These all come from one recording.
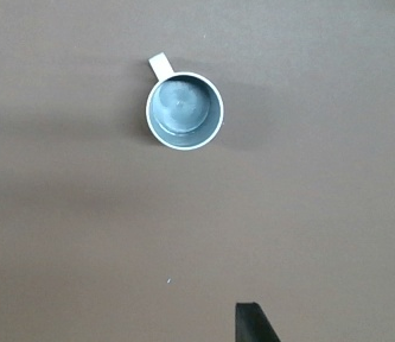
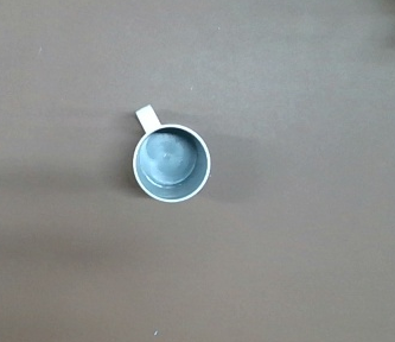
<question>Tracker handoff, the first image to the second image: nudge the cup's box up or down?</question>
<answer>Down</answer>
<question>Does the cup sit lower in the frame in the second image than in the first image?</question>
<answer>Yes</answer>
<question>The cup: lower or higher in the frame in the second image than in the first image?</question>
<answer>Lower</answer>
